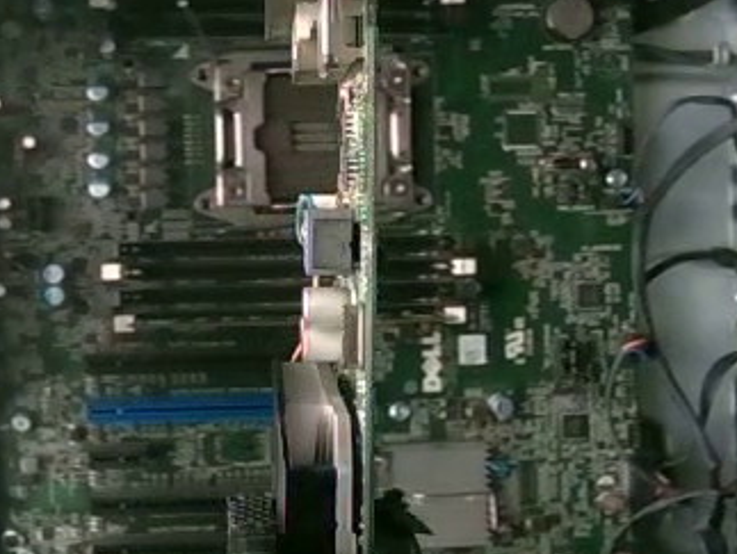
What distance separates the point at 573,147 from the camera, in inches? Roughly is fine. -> 16
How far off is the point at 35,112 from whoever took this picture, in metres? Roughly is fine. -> 0.37
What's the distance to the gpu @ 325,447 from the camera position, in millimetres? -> 137
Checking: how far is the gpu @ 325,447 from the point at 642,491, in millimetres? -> 313
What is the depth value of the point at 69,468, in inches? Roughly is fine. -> 15
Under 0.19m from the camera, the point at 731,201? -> No
